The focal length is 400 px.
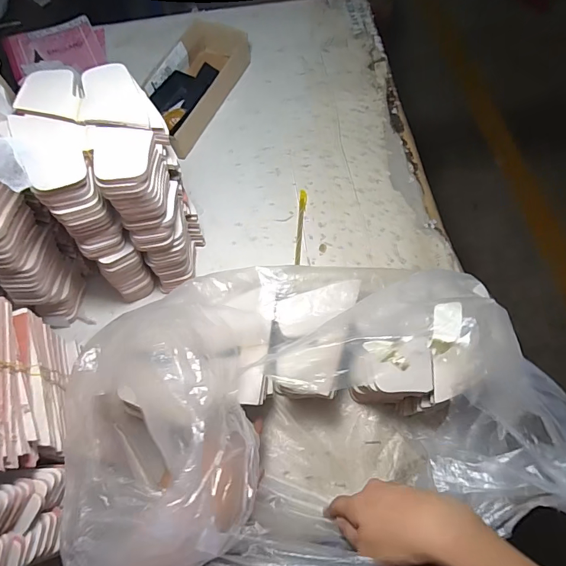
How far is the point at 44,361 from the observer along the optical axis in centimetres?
43.1

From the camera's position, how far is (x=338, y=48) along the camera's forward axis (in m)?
0.826

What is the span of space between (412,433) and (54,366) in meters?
0.446

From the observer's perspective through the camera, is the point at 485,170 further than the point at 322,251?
Yes

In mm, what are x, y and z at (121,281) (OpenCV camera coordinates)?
(-223, -2, 549)

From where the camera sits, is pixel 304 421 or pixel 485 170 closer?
pixel 304 421

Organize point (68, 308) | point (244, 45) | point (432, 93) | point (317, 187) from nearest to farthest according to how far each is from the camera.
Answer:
point (68, 308) < point (317, 187) < point (244, 45) < point (432, 93)

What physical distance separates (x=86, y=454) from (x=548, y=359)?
165.0 centimetres

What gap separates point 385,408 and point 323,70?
653 millimetres

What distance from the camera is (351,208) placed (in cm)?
66.6

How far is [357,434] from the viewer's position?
0.528m

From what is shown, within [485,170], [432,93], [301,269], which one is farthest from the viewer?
[432,93]

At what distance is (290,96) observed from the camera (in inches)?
30.31

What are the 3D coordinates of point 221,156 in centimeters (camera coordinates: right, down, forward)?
(-11.0, -22.7, 71.2)

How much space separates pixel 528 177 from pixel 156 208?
1.856 meters

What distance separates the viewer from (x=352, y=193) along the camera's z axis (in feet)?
2.234

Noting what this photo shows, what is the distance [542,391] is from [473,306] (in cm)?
9.2

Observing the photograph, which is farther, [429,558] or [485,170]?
[485,170]

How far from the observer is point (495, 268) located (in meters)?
1.525

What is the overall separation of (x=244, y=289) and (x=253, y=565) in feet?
0.898

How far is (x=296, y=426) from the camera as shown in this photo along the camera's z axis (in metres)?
0.532

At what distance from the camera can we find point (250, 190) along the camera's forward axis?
0.683 metres

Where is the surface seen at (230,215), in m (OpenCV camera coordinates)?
(-0.088, -0.113, 0.668)
